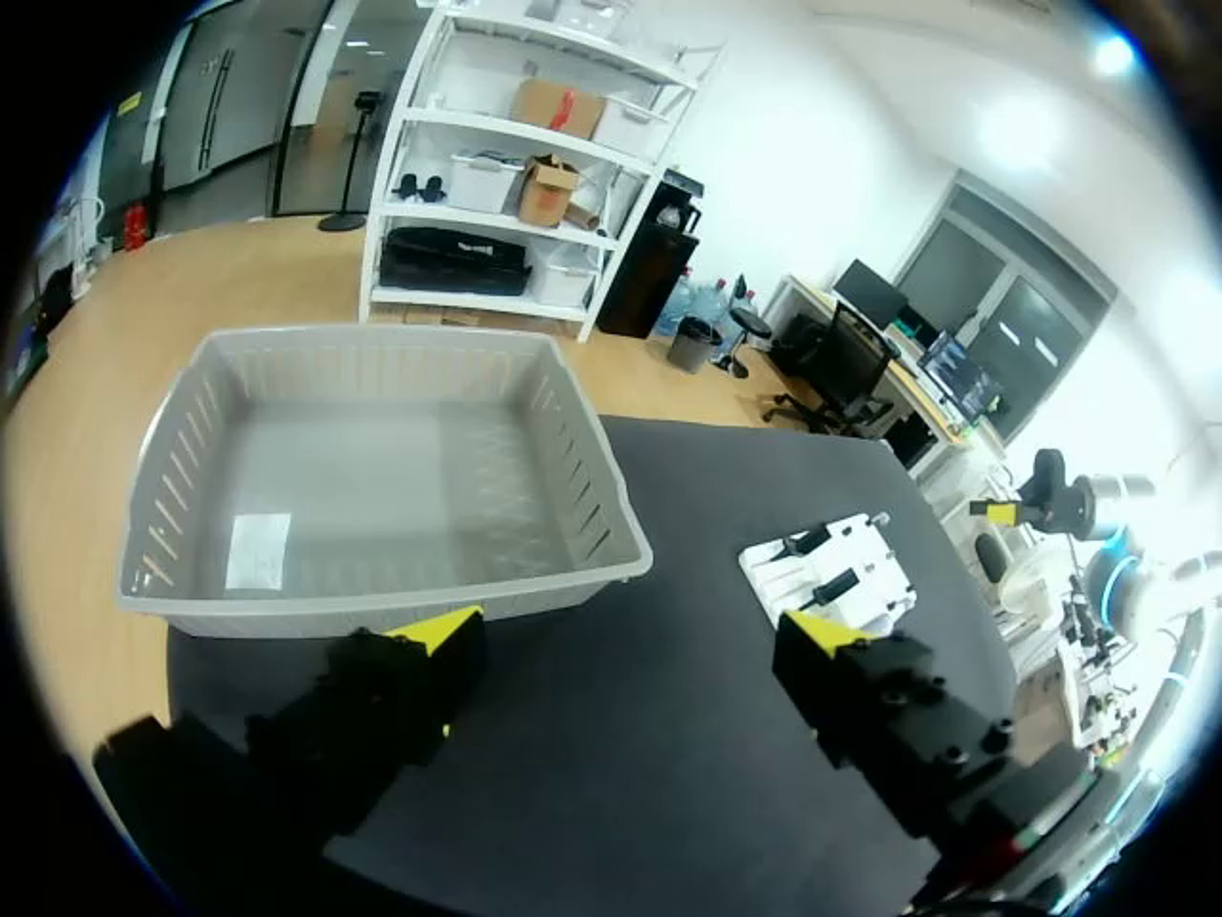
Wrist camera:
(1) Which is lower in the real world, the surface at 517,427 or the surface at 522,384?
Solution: surface at 517,427
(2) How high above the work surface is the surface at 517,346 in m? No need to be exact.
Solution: 0.06
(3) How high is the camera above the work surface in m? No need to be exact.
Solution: 0.26
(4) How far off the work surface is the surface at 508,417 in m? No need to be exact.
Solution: 0.00
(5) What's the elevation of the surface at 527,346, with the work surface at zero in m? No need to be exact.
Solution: 0.06
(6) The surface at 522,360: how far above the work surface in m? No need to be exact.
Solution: 0.05
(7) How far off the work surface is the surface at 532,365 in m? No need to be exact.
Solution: 0.05
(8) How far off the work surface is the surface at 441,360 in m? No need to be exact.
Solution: 0.04
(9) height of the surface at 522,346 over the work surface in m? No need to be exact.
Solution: 0.06
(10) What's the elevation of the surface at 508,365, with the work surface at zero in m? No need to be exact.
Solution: 0.04
